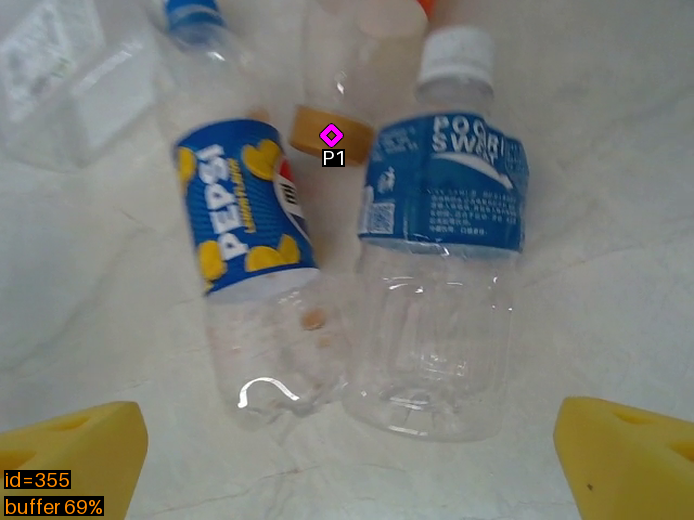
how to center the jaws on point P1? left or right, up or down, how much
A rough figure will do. Move 7 millimetres left and 38 millimetres up.
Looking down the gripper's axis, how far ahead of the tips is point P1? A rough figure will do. Roughly 131 millimetres.
